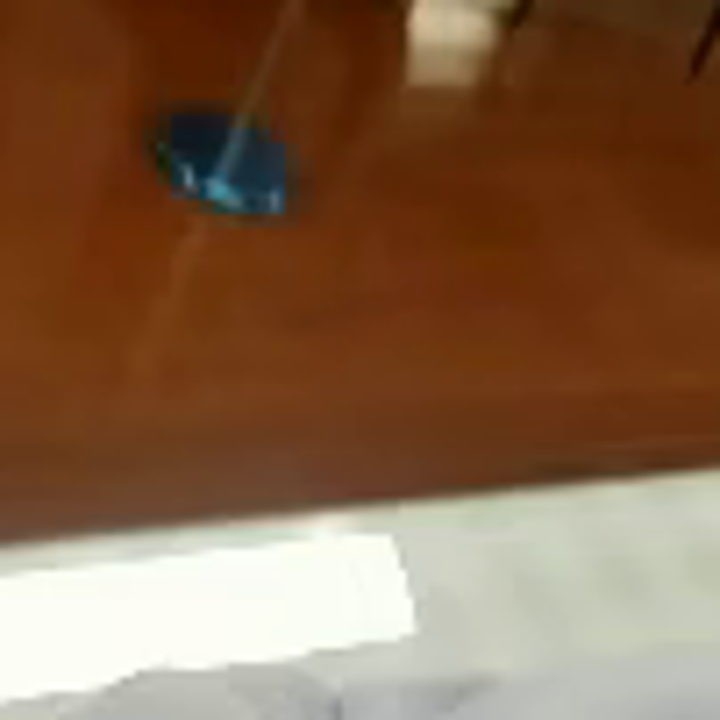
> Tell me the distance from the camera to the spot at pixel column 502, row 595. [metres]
1.012
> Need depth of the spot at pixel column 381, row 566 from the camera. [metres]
0.987
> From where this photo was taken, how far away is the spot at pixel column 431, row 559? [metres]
1.008
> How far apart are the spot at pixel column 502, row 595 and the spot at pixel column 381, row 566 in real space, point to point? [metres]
0.079
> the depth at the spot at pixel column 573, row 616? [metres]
1.025
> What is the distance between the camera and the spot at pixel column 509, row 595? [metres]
1.014
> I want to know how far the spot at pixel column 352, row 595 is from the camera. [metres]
0.960
